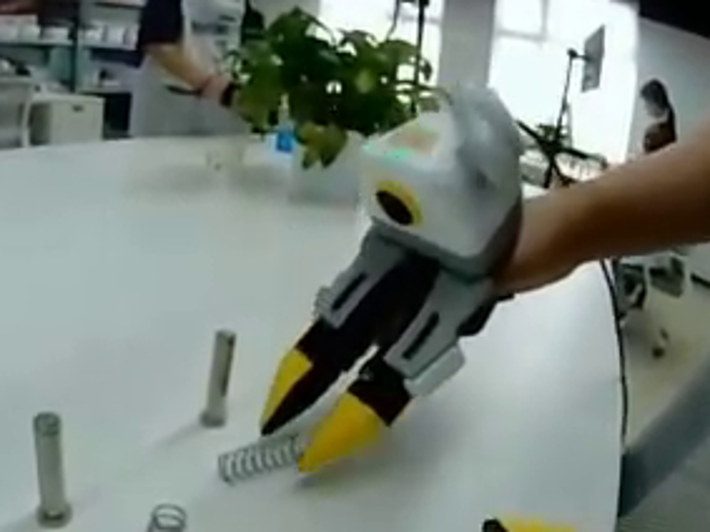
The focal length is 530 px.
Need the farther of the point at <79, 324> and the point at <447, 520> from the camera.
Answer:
point at <79, 324>
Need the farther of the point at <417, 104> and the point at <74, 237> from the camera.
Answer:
point at <417, 104>
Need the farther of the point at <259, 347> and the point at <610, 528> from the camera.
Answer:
point at <259, 347>
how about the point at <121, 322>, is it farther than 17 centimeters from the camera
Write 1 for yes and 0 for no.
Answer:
1
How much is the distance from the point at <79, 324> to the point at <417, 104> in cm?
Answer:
78.4
